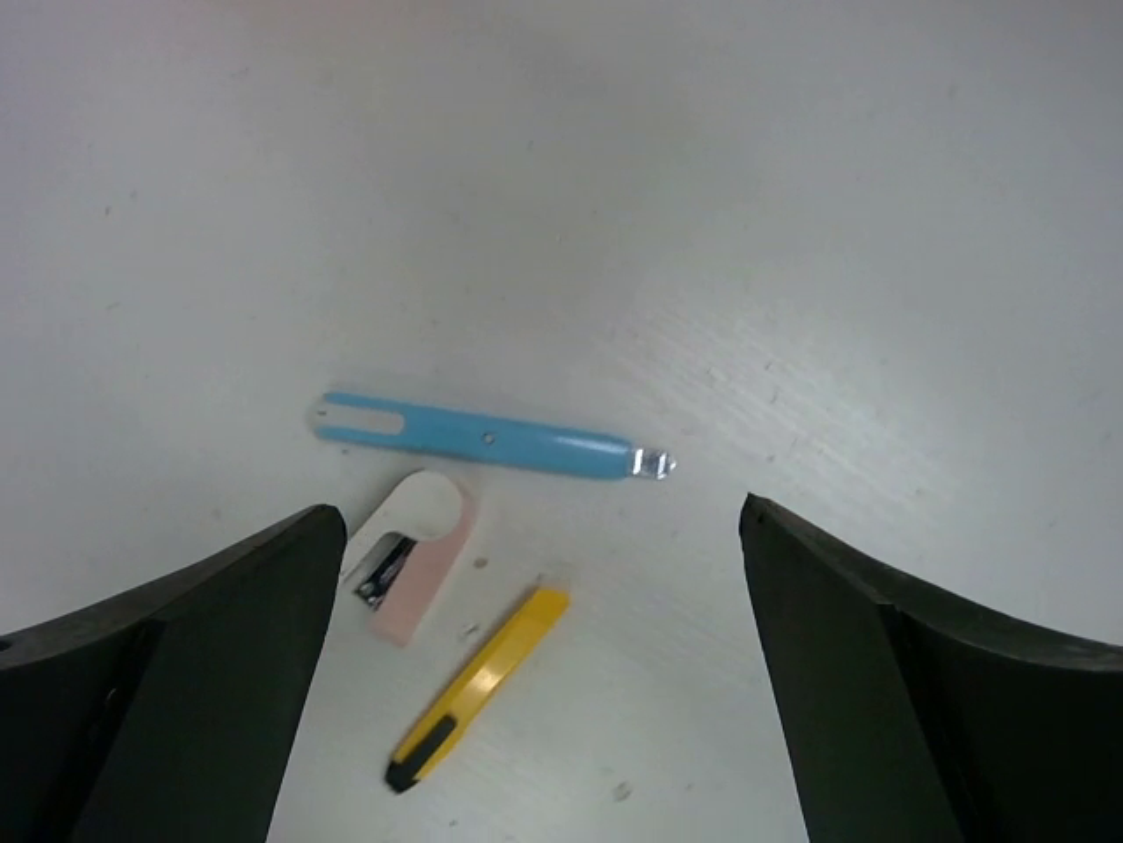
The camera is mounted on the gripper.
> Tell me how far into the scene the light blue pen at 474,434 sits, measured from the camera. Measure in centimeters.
27.2 cm.
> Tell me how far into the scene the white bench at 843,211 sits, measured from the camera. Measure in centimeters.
29.4 cm.
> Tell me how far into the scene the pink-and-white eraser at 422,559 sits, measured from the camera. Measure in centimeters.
25.6 cm.
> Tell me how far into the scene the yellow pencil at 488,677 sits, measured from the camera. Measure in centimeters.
27.0 cm.
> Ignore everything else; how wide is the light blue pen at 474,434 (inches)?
0.8 in.
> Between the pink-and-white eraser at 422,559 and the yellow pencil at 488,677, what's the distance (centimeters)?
5.6 cm.
